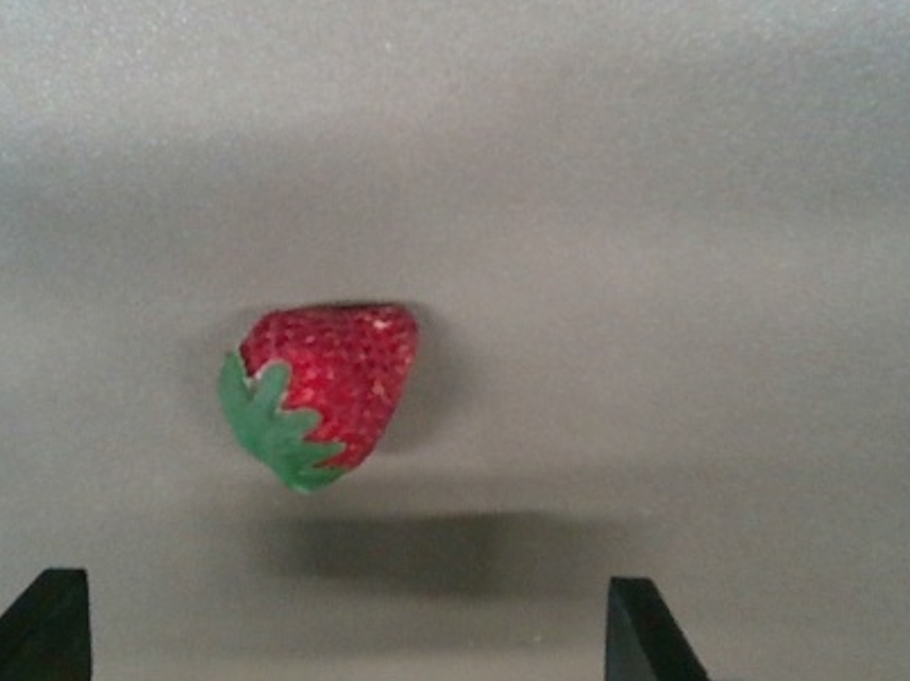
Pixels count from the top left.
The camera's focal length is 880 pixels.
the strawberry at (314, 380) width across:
29 millimeters
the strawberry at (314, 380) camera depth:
148 millimeters
